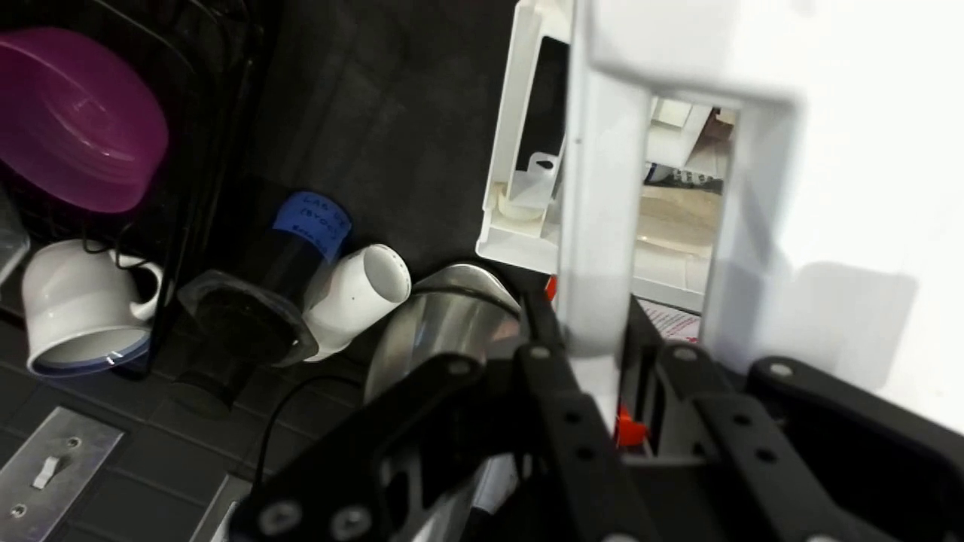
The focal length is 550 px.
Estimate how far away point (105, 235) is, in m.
0.438
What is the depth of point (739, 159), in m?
0.126
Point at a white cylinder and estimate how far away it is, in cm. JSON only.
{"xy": [361, 297], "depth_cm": 44.3}
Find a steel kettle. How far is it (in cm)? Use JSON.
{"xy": [451, 323], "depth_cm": 46.5}
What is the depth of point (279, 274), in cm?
40.1
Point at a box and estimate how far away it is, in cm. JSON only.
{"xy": [520, 251], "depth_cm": 40.2}
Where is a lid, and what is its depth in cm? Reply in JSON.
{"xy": [852, 195], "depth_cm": 11.9}
